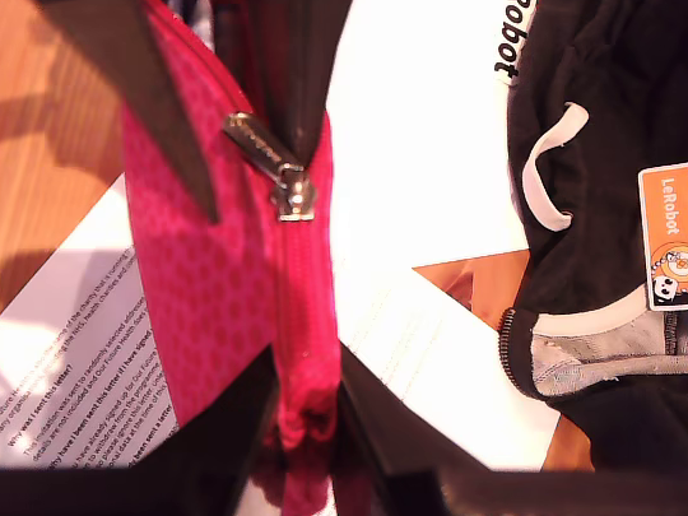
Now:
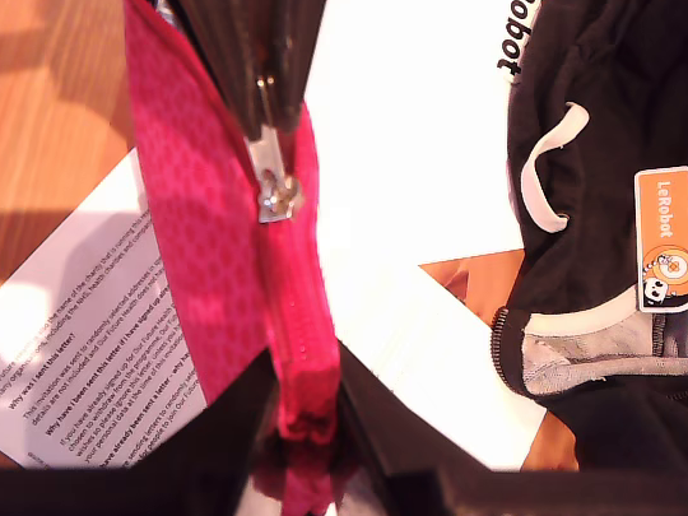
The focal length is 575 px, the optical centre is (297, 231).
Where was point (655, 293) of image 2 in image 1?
[665, 291]
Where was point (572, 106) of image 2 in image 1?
[571, 105]
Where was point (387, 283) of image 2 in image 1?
[391, 285]
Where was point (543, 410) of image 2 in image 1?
[556, 414]
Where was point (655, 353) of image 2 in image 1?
[668, 352]
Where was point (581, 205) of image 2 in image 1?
[585, 203]
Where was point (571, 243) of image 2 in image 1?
[576, 242]
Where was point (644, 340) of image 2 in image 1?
[656, 339]
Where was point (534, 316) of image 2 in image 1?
[542, 317]
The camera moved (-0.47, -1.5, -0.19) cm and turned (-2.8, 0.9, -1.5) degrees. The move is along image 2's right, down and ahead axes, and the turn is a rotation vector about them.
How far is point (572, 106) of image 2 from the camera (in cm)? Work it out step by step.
Match in image 1: (571, 105)
Lens distortion: small
Corrected for the turn = (571, 105) rotated by (2.8, -0.9, 1.5) degrees = (567, 83)
Disparity in y = 83 - 106 = -23 px
Pixels from centre = 83 - 231 = -148 px
Depth = (focal length * move down - pixels from centre * move ahead) / disparity = (575 * (-1.5) - (-148) * (-0.19)) / (-23) = (-862.5 - 28.12) / (-23) = -890.62 / (-23) = 38.7 cm
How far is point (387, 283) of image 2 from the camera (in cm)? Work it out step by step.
Match in image 1: (391, 285)
Lens distortion: small
Corrected for the turn = (391, 285) rotated by (2.8, -0.9, 1.5) degrees = (380, 259)
Disparity in y = 259 - 283 = -24 px
Pixels from centre = 259 - 231 = 28 px
Depth = (focal length * move down - pixels from centre * move ahead) / disparity = (575 * (-1.5) - 28 * (-0.19)) / (-24) = (-862.5 - (-5.32)) / (-24) = -857.18 / (-24) = 35.7 cm
